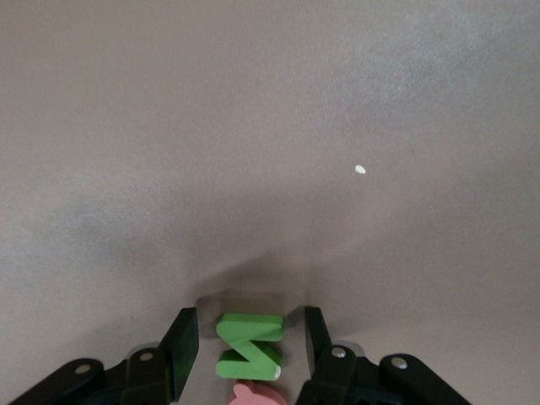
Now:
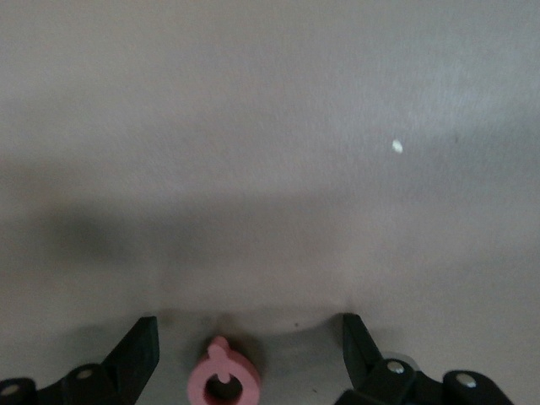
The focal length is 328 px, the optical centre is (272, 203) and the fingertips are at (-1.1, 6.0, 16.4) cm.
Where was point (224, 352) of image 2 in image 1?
[248, 389]
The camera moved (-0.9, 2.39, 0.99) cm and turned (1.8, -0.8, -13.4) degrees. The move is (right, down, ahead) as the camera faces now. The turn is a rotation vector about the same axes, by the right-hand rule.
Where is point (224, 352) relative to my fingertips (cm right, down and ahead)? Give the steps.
In image 1: (248, 389)
Lens distortion: small
Without the rotation = (248, 389) rotated by (-1.8, 0.8, 13.4) degrees = (208, 392)
Disparity in y = 392 − 352 = 40 px
Pixels from centre = 392 − 203 = 189 px
Depth = (focal length × move down − pixels from centre × move ahead) ÷ disparity = (328 × 2.39 − 189 × 0.99) ÷ 40 = (783.92 − 187.11) ÷ 40 = 596.81 ÷ 40 = 14.9 cm
Right of the camera = (x − centre x) × depth ÷ focal length = (224 − 272) × 14.9 ÷ 328 = -2.2 cm
Down from the camera = (y − centre y) × depth ÷ focal length = (352 − 203) × 14.9 ÷ 328 = 6.8 cm
Offset = (right, down, depth) − fingertips = (-2.2, 6.8, 14.9) − (-1.1, 6.0, 16.4) = (-1.1, 0.8, -1.5) cm
Between the fingers? yes
